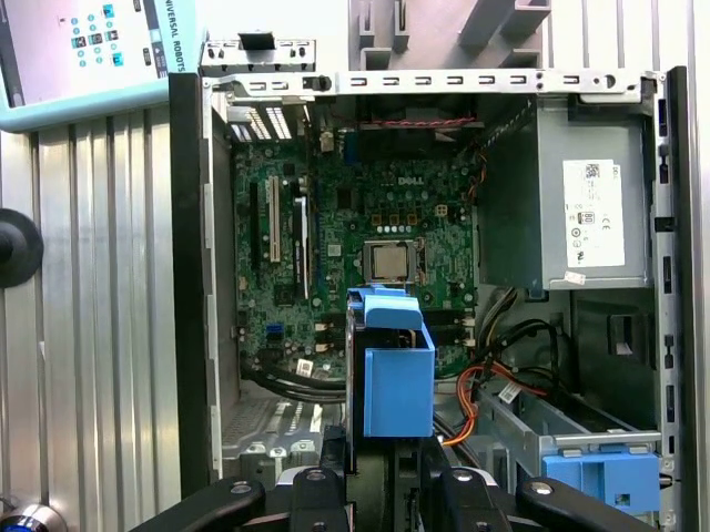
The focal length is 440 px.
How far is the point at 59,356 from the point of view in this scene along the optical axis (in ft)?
1.51

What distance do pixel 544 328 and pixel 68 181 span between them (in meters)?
0.53

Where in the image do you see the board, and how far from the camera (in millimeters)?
(377, 212), 452 millimeters

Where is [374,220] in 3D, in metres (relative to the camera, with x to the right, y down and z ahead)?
(0.019, -0.052, 0.447)

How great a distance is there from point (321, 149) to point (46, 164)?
0.29 meters

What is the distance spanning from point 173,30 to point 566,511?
49.6cm

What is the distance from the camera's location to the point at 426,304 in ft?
1.49

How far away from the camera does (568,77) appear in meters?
0.30

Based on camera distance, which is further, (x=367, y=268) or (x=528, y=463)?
(x=367, y=268)

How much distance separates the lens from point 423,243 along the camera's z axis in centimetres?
45.0

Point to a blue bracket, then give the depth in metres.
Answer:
[605,471], 0.303 metres

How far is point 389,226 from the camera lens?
450 mm

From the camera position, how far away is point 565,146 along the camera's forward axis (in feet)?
1.04

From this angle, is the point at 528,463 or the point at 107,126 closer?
the point at 528,463

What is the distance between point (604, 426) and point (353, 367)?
0.30 meters

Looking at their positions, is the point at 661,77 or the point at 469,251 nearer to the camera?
the point at 661,77

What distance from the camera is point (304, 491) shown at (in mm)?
102

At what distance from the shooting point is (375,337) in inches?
5.10

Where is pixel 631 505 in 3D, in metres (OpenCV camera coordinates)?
(0.194, 0.165, 0.304)
